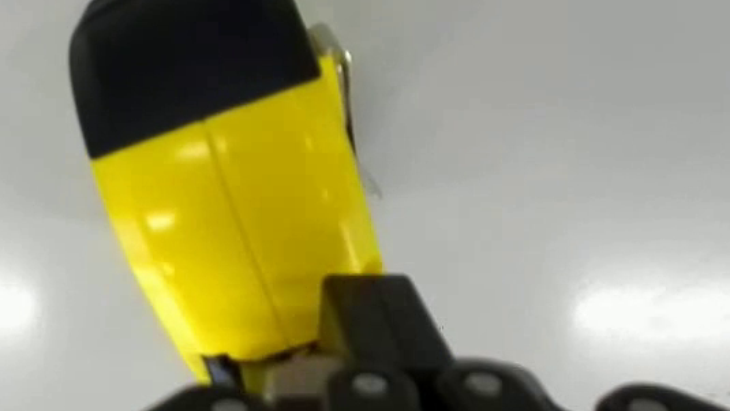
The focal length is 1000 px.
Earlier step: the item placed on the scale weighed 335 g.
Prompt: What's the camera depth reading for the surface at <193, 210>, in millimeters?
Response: Approximately 172 mm.

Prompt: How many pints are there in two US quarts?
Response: 4 pints

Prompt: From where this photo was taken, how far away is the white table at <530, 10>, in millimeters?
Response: Approximately 243 mm.

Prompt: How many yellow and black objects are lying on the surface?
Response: There is one yellow and black object.

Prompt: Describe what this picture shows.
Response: A close view from a gripper camera shows a glossy yellow and black object on a shiny pale surface, with dark gripper parts along the bottom edge.

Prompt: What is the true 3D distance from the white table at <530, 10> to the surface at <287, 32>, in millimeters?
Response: Approximately 82 mm.

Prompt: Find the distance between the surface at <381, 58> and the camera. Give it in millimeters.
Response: Approximately 242 mm.

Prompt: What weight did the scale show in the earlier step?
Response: 335 g

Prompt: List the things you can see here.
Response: yellow and black object, pale surface, dark gripper parts

